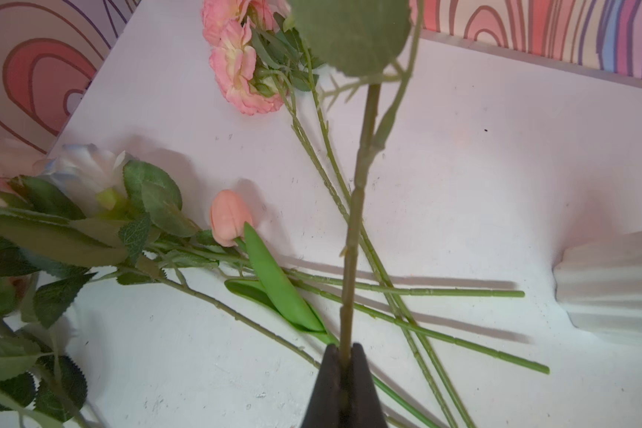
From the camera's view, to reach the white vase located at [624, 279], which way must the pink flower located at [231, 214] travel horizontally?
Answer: Right.
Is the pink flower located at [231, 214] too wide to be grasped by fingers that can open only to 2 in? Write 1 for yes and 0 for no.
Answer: 0
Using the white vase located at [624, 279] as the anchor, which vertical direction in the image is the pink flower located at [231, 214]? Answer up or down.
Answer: Up.
